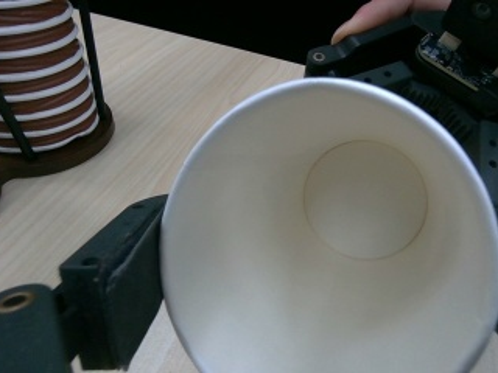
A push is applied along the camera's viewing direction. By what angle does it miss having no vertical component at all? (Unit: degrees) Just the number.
45

